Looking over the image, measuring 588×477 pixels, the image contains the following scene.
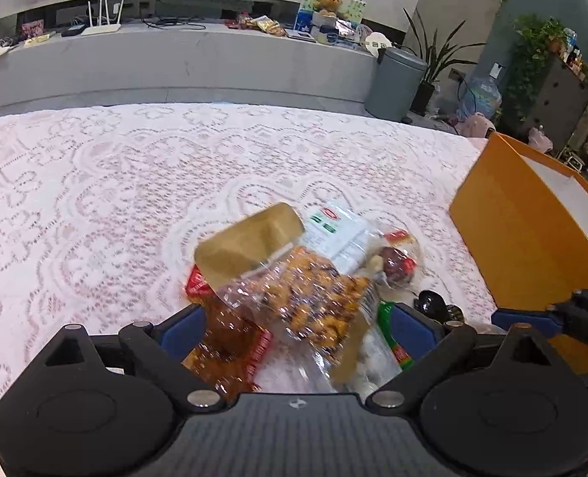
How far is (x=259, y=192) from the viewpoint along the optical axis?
28.7cm

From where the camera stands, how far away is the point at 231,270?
0.182 m

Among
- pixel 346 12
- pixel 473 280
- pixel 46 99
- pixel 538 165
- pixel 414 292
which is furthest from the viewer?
pixel 346 12

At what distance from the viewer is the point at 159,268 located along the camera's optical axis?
207 millimetres

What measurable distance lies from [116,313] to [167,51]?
1434 mm

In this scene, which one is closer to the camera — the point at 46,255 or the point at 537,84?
the point at 46,255

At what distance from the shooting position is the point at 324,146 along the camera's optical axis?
1.226 feet

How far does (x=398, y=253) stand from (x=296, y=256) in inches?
3.18

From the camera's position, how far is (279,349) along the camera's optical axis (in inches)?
7.29

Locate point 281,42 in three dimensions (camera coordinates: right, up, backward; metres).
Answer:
(-0.061, 0.941, -1.295)

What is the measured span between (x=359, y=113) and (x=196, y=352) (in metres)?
1.614

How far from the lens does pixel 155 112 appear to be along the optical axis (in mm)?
354

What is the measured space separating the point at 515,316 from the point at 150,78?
1.588 m

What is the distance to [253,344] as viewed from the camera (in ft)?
0.557

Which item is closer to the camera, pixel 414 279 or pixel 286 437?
pixel 286 437

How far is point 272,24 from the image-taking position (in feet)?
4.355

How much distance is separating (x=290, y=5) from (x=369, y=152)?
5.007 ft

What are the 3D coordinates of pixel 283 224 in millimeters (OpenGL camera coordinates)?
(-7, 9, -215)

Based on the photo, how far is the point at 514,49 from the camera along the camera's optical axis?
169.0 centimetres

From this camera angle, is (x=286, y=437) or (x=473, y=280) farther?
(x=473, y=280)

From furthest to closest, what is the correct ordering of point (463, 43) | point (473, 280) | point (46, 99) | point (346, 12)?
point (463, 43), point (346, 12), point (46, 99), point (473, 280)

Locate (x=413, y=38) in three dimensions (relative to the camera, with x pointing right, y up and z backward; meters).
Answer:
(0.753, 1.261, -1.588)

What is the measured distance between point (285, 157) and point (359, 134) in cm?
14.6
